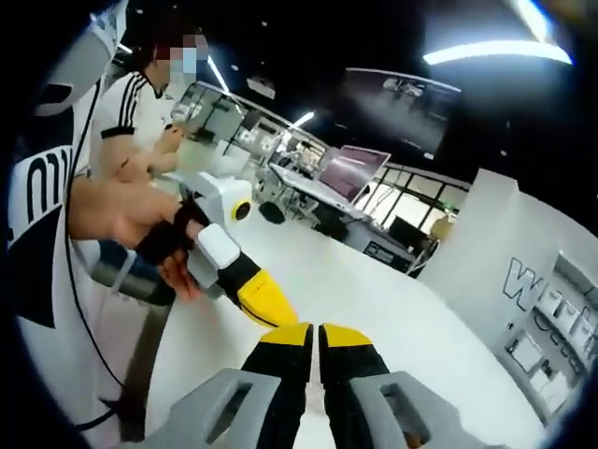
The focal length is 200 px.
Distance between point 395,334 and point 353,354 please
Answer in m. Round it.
A straight line from point 395,334 to point 353,354 would be 0.3 meters long.

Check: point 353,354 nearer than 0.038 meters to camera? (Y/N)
N.

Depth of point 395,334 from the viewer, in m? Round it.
Point 395,334 is at a depth of 0.3 meters.

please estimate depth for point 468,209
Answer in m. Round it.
Along the camera's viewing axis, point 468,209 is 2.2 meters out.

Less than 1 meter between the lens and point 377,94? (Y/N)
Y.

